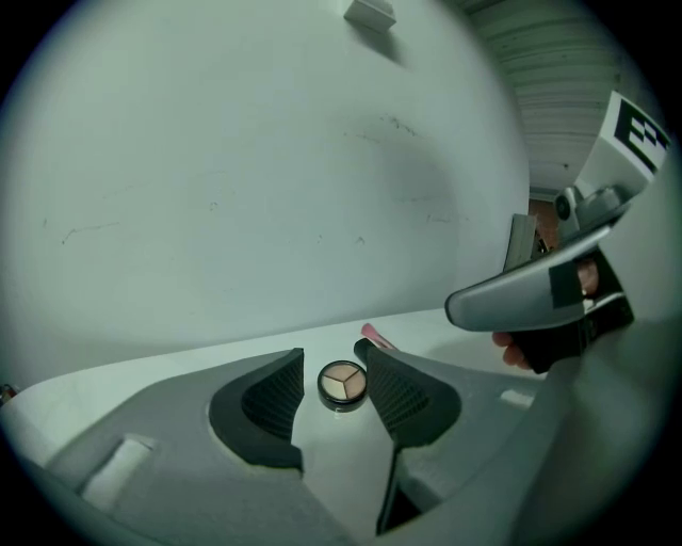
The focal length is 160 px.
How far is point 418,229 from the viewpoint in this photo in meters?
0.27

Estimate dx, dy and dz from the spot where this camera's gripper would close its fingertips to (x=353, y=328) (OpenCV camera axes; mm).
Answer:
(12, 33, 123)

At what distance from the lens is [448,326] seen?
23.0cm

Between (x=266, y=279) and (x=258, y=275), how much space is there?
0.01m

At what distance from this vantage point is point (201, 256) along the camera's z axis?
148 millimetres

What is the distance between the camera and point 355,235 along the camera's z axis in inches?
8.74

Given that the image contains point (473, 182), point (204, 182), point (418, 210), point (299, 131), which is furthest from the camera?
point (473, 182)

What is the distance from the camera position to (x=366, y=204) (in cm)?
21.5

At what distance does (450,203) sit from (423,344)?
301 mm

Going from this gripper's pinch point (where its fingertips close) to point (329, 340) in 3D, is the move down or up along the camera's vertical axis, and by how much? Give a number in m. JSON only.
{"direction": "down", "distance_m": 0.041}

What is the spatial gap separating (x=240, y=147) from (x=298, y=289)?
0.603 feet

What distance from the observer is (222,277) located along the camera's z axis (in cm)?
16.3

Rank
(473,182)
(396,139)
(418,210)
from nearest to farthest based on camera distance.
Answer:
(396,139)
(418,210)
(473,182)

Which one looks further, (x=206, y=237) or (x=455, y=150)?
(x=455, y=150)

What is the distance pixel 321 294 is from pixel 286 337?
0.08 meters

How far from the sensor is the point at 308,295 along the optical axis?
0.711 feet

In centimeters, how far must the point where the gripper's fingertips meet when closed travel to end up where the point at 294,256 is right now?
12.8

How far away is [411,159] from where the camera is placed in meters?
0.23

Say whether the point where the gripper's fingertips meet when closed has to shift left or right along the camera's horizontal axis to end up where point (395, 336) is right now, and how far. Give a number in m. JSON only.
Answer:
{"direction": "right", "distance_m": 0.073}

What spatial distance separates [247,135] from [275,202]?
8.4 centimetres

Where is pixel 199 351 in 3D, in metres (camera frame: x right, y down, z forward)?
(-0.186, 0.106, 0.160)

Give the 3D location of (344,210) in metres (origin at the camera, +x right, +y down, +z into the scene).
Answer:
(0.006, -0.081, 0.205)

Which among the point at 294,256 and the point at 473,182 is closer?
the point at 294,256

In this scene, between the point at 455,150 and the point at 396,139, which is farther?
the point at 455,150

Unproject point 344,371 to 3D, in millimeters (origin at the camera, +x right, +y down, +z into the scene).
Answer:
(5, 99, 144)

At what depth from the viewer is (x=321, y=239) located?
20.3cm

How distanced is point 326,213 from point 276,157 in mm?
90
